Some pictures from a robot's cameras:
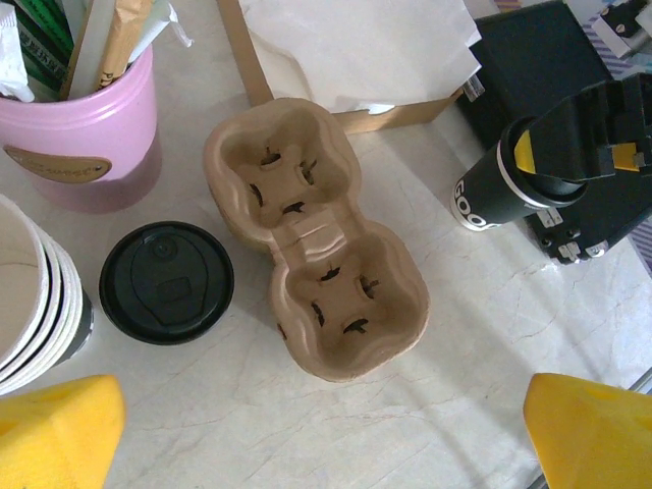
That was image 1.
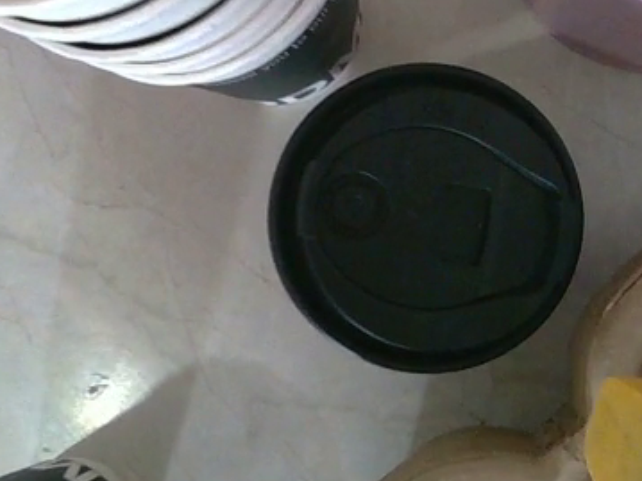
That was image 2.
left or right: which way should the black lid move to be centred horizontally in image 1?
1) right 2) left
1) right
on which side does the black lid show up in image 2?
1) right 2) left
1) right
